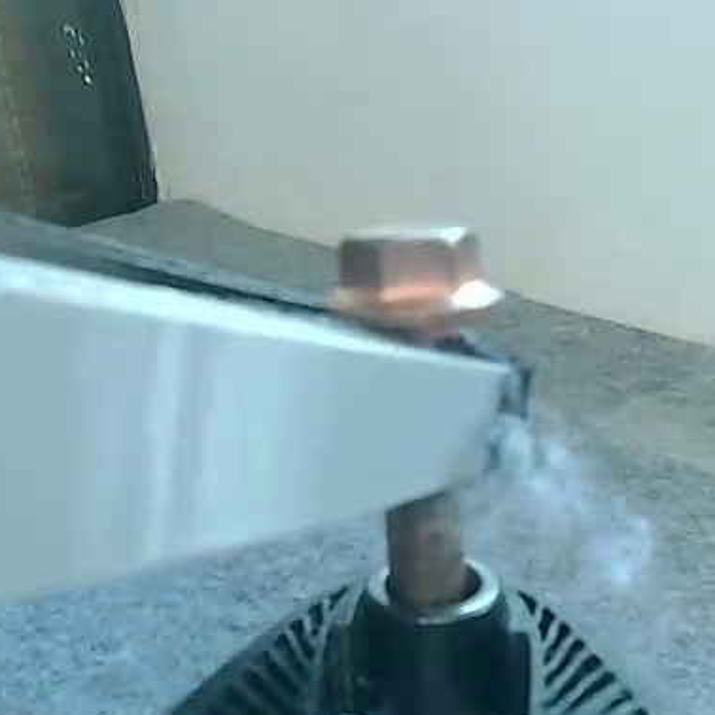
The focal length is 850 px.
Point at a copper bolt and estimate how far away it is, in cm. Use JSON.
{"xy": [415, 282], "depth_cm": 9.8}
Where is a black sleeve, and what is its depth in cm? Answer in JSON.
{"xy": [428, 714], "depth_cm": 11.0}
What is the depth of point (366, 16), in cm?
54.5
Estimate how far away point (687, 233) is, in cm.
48.1
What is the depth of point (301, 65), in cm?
59.2
